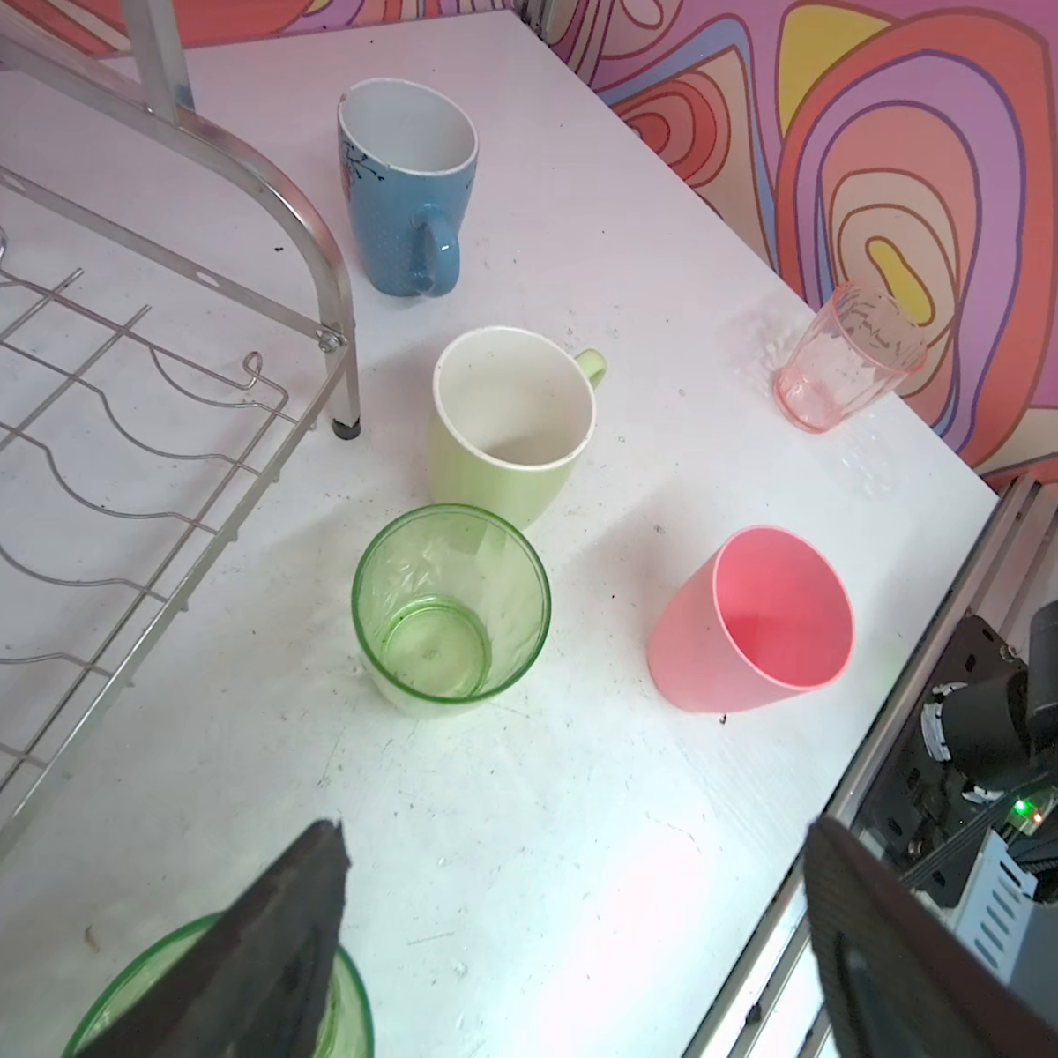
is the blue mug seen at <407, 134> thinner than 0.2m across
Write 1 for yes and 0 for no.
1
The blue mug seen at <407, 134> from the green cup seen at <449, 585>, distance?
around 0.28m
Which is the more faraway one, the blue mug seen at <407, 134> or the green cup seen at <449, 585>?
the blue mug
